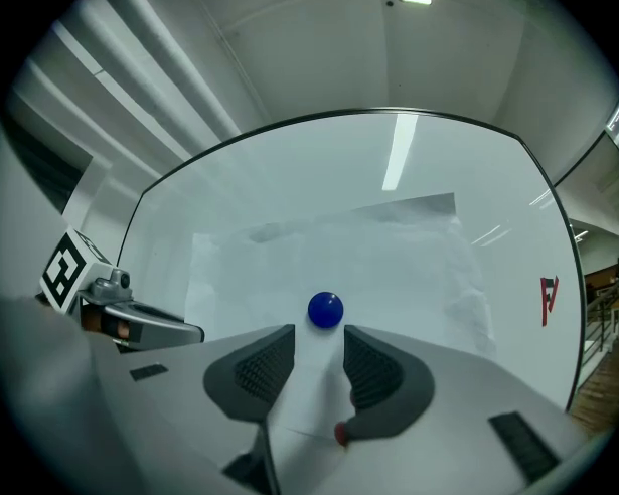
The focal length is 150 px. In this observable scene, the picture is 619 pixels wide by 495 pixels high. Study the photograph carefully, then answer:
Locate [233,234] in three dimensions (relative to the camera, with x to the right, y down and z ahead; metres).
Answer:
(-0.094, -0.015, 0.176)

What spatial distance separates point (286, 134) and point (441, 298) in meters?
0.307

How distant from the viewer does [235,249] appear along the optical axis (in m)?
0.167

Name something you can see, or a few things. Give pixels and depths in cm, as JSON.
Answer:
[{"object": "magnet", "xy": [325, 309], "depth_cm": 11.3}]

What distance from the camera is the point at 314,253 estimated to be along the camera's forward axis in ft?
0.458

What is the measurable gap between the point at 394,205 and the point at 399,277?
0.070 m

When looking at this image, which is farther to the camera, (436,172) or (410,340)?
(436,172)

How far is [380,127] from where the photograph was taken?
17.9 centimetres

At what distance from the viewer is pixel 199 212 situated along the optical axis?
21.5 cm

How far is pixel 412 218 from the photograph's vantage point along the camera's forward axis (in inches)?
4.93

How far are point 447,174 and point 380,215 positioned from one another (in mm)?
107

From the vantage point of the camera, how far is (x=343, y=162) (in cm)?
16.9

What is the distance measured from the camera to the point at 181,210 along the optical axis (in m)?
0.239

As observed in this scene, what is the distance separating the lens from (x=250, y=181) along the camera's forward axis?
0.664 ft

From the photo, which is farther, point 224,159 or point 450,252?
point 224,159

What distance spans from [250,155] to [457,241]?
0.310m

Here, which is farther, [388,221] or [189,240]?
[189,240]

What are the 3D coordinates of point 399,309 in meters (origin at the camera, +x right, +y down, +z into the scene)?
(0.071, 0.049, 0.105)
